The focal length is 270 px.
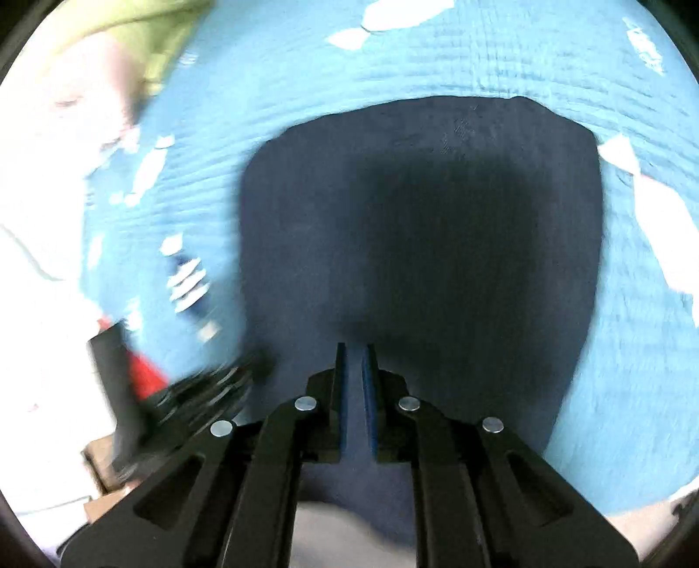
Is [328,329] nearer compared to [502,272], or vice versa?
[502,272]

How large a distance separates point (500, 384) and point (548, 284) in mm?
54

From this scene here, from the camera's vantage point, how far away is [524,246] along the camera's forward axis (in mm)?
102

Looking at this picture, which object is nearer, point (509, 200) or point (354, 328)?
point (509, 200)

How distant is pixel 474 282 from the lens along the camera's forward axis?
11.4cm

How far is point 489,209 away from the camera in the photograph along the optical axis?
0.354ft

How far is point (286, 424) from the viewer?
71 mm

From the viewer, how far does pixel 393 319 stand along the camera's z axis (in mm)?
133

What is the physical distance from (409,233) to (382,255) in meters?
0.018

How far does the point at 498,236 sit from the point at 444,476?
0.329 ft

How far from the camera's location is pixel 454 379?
12.1 centimetres

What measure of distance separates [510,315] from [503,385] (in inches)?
1.41

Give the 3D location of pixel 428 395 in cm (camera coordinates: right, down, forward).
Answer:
(4.2, 5.7, 12.7)

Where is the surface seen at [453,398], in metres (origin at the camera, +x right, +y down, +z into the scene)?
(0.054, 0.058, 0.122)

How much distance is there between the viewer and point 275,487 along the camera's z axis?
0.156 feet

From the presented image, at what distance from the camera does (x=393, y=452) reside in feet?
0.217
